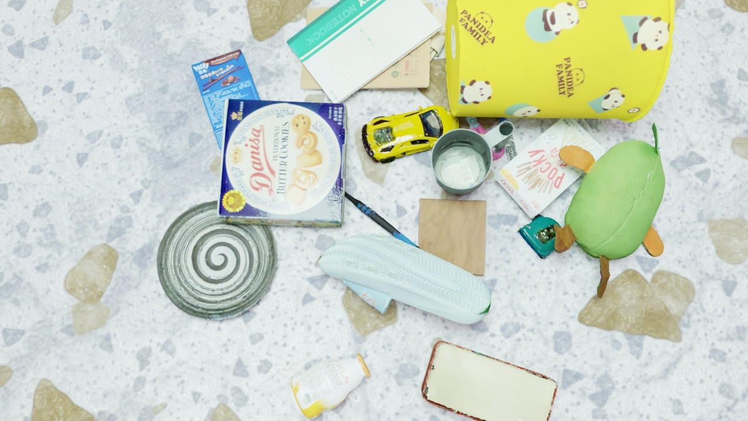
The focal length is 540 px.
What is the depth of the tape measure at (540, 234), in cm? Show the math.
Opposite edges: (530, 222), (554, 250)
Real size ≈ 5.5 cm
Size in the image = √((554 - 530)² + (250 - 222)²) = 37 px
Distance = focal length × real size / size in the image = 540 × 5.5 / 37 = 80.3 cm
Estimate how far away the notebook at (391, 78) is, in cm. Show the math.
Opposite edges: (301, 67), (430, 66)
Real size ≈ 20.7 cm
Size in the image = √((430 - 301)² + (67 - 66)²) = 129 px
Distance = focal length × real size / size in the image = 540 × 20.7 / 129 = 86.7 cm
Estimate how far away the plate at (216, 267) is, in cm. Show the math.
Opposite edges: (156, 260), (276, 260)
Real size ≈ 17.9 cm
Size in the image = 276 - 156 = 120 px
Distance = focal length × real size / size in the image = 540 × 17.9 / 120 = 80.5 cm
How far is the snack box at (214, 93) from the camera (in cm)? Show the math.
Opposite edges: (193, 64), (221, 148)
Real size ≈ 14.0 cm
Size in the image = √((221 - 193)² + (148 - 64)²) = 89 px
Distance = focal length × real size / size in the image = 540 × 14.0 / 89 = 84.9 cm
